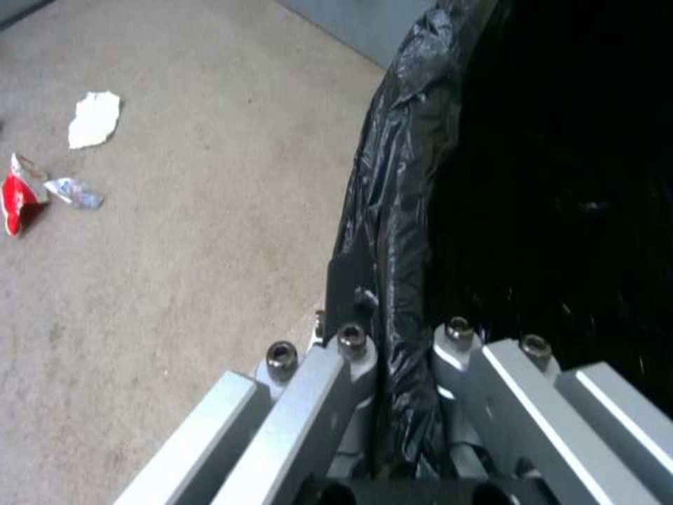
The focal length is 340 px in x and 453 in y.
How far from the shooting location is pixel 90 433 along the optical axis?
1.487 ft

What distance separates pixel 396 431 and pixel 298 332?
1.251 ft

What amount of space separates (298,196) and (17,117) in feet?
2.795

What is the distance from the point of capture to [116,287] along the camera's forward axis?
0.565 metres

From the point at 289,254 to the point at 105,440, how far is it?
1.002 ft

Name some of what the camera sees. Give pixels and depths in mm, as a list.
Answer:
- red wrapper [17,203]: 653 mm
- pale wrapper [73,192]: 674 mm
- white tissue [95,118]: 803 mm

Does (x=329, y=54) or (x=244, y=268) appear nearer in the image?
(x=244, y=268)

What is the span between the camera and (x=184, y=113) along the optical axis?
0.770 metres

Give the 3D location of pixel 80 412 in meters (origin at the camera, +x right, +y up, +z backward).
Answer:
(-0.354, -0.161, -0.469)

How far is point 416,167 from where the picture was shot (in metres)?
0.119

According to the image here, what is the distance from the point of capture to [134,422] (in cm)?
44.8

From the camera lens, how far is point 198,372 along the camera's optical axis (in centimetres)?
46.7

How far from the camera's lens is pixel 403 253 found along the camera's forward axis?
112 mm

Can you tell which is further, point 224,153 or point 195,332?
point 224,153

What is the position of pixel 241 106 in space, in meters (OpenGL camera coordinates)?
(-0.207, 0.244, -0.744)

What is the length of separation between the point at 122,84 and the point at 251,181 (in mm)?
523

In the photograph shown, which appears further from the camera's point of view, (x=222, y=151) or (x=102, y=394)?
(x=222, y=151)

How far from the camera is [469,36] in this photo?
130 mm
